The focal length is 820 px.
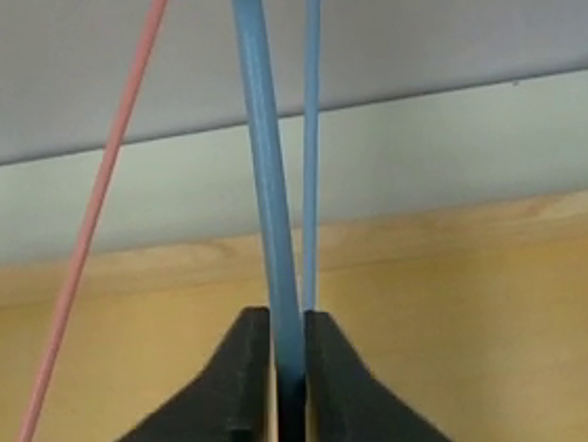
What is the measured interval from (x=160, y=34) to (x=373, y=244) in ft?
0.64

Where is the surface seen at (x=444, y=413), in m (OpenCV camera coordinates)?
(0.098, 0.125, 0.530)

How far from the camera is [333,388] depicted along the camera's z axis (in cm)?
10.4

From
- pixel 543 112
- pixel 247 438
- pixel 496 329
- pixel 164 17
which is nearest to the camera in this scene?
pixel 247 438

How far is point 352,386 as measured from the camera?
10.4 centimetres

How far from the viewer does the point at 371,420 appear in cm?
9.3

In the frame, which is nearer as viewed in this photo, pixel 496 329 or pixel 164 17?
pixel 164 17

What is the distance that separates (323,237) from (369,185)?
0.08 meters

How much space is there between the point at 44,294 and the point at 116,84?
0.521 ft

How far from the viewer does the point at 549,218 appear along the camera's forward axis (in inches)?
20.64

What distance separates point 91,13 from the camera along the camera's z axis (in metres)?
0.49

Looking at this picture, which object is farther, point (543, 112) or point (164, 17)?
point (543, 112)

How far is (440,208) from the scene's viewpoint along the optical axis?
1.745 ft

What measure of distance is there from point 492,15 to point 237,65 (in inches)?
6.81

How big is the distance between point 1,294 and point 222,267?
0.17 metres

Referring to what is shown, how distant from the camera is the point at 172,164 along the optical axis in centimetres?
63.4

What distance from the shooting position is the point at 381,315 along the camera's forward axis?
56.0 centimetres

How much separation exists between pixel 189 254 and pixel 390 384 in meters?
0.16

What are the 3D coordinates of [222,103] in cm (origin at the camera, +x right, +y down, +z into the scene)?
(-5.3, -8.7, 60.9)

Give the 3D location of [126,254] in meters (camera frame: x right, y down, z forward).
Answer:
(-0.114, 0.023, 0.559)

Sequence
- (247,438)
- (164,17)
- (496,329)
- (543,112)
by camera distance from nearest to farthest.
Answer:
1. (247,438)
2. (164,17)
3. (496,329)
4. (543,112)

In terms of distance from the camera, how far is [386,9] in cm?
51.6
